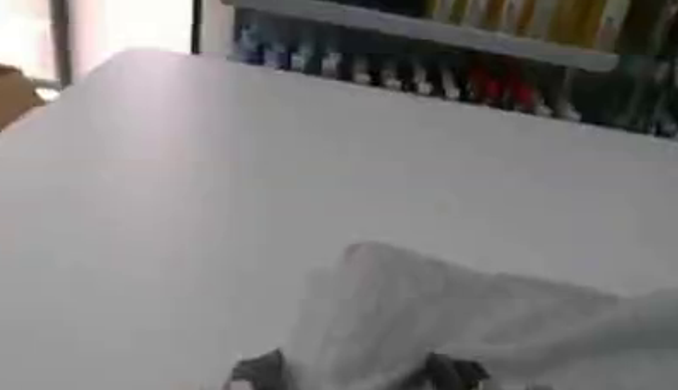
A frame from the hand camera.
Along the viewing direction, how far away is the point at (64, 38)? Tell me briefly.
Roughly 1.9 m.

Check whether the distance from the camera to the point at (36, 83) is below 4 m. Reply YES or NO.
YES

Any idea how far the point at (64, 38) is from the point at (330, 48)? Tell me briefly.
About 1.1 m, straight-line.

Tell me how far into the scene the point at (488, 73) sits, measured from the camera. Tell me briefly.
Approximately 1.3 m.

